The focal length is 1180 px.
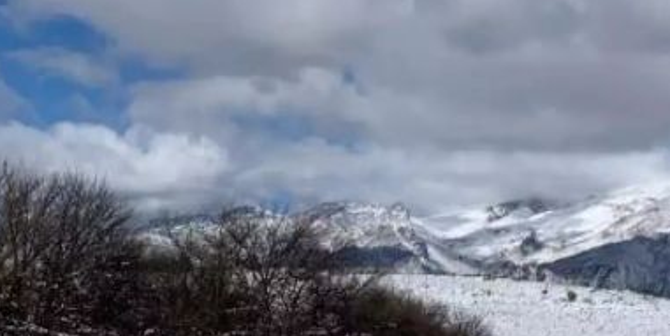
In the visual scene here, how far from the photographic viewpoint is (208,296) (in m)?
58.5

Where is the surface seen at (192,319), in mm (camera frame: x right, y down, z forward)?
(-6779, 7184, 55733)

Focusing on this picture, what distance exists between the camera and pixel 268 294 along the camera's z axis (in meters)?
61.6

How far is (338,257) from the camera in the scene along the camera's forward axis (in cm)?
6718

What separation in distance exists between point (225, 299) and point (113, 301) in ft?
27.8

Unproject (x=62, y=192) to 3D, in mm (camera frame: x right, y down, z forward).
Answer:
(-12245, 1124, 52142)

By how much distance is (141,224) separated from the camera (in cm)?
6581

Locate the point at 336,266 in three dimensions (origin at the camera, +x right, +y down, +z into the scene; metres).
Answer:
(0.05, 5.56, 66.87)

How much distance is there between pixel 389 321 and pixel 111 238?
29098mm

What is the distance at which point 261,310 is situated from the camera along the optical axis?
60.1 meters

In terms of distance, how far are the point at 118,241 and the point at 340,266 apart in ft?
51.9

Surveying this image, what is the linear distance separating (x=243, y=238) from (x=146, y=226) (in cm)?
612

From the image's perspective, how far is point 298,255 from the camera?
63.3 m

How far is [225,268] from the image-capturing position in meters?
60.8

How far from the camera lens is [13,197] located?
157ft

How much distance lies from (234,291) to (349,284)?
33.2 feet

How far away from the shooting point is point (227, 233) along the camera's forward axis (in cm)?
6436

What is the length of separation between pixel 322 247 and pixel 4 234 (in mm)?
23606
